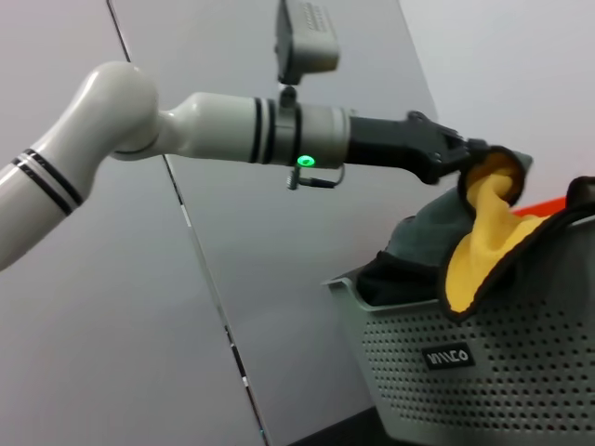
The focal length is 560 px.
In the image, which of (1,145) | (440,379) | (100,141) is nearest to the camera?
(100,141)

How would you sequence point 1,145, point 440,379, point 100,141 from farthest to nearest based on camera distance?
point 1,145
point 440,379
point 100,141

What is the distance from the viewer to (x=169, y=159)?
0.713 metres

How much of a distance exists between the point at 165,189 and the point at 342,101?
278mm

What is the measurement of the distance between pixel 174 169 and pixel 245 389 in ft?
0.958

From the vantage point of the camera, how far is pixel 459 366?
506 mm

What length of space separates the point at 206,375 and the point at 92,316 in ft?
0.505

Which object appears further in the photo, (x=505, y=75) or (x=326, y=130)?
(x=505, y=75)

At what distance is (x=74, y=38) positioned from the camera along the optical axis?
700 mm

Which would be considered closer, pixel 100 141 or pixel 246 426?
pixel 100 141

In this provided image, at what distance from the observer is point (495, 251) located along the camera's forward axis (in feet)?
1.407

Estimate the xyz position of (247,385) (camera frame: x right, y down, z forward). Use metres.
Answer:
(-0.070, 0.202, 0.711)

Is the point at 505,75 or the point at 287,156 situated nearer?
the point at 287,156

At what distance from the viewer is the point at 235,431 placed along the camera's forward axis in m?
0.700

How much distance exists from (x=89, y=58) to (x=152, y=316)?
12.92 inches

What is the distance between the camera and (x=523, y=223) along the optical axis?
1.428ft

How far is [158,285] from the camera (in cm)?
69.2

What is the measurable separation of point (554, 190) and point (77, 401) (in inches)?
24.53

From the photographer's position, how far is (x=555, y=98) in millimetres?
667

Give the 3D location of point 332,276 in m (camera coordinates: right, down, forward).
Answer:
(0.039, 0.070, 0.758)

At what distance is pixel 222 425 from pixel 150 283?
19.5 centimetres

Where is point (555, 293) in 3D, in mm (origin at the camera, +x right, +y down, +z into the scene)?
(188, 51, 425)

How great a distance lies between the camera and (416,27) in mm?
861
